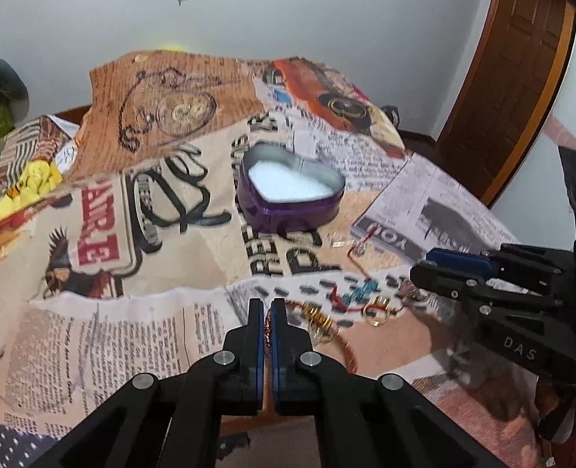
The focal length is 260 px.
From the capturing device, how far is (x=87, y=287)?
0.151 meters

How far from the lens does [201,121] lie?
0.466 m

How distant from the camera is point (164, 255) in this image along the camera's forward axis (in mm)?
196

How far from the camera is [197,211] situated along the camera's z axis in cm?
22.9

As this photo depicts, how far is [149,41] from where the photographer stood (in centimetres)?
91.3

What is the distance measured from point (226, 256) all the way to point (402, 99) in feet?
6.631

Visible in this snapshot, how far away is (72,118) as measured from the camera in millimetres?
587

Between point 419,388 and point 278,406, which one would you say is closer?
point 278,406

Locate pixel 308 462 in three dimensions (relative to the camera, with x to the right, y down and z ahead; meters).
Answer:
(0.013, 0.110, 0.090)

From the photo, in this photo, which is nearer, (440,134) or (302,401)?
(302,401)

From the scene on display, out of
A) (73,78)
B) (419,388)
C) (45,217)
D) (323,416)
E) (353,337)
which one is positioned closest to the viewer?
(323,416)

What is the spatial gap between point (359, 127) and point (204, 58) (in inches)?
19.54

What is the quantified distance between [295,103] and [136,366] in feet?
2.020

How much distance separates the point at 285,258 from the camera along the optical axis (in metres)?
0.196

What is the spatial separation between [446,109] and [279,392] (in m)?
2.433

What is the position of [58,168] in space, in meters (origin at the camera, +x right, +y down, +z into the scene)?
(-0.499, -0.150, 0.393)

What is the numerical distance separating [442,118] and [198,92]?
214.3 centimetres

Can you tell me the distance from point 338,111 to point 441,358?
0.645 metres

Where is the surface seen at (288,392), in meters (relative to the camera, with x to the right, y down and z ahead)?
(0.001, 0.048, 0.070)

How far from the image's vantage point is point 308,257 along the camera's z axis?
20.4 cm

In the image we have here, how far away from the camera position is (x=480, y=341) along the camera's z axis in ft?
0.308

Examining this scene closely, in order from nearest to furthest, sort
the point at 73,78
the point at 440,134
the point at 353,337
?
1. the point at 353,337
2. the point at 73,78
3. the point at 440,134

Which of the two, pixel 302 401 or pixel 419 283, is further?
pixel 419 283
